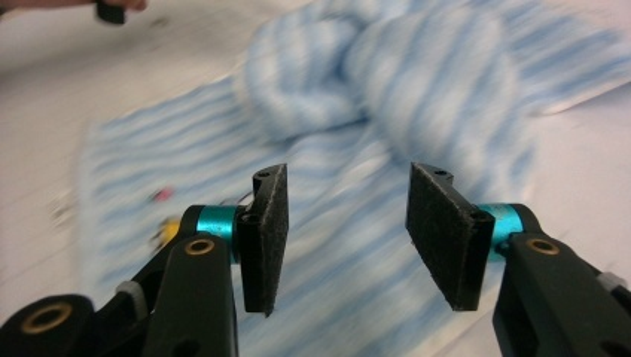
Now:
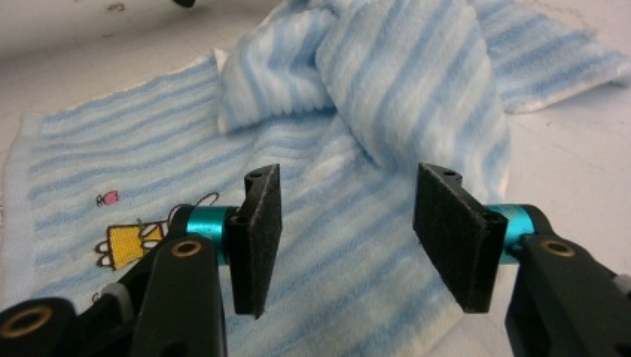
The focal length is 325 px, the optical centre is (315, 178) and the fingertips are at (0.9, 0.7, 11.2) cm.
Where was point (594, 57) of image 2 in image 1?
[619, 56]
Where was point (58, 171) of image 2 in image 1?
[118, 171]
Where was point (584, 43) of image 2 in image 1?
[608, 44]
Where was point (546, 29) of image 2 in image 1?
[571, 30]
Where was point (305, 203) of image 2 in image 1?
[338, 203]
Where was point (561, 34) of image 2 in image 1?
[585, 36]
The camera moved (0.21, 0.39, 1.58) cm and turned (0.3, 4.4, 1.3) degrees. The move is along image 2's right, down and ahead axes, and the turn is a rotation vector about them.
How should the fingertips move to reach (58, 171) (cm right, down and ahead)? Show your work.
Same point in image 1: (118, 171)
Lens distortion: small
Without the rotation = (118, 171) rotated by (-0.3, -4.4, -1.3) degrees = (82, 177)
Disparity in x = 82 - 58 = 24 px
Pixels from centre = 82 - 315 = -233 px
Depth = (focal length * move right - pixels from centre * move ahead) / disparity = (325 * 0.21 - (-233) * 1.58) / 24 = (68.25 - (-368.14)) / 24 = 436.39 / 24 = 18.2 cm
Right of the camera = (x - centre x) * depth / focal length = (58 - 315) * 18.2 / 325 = -14.4 cm
Down from the camera = (y - centre y) * depth / focal length = (171 - 178) * 18.2 / 325 = -0.4 cm
Offset = (right, down, depth) - fingertips = (-14.4, -0.4, 18.2) - (0.9, 0.7, 11.2) = (-15.3, -1.1, 7.0) cm
Between the fingers? no
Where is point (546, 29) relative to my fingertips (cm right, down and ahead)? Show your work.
Same point in image 1: (571, 30)
Lens distortion: small, but the shift is too small to rely on once the turn is undone
Depth ≈ 21.6 cm
Right of the camera ≈ 15.6 cm
Down from the camera ≈ -10.0 cm
Offset = (right, down, depth) - fingertips = (15.6, -10.0, 21.6) - (0.9, 0.7, 11.2) = (14.7, -10.7, 10.4) cm
Between the fingers? no
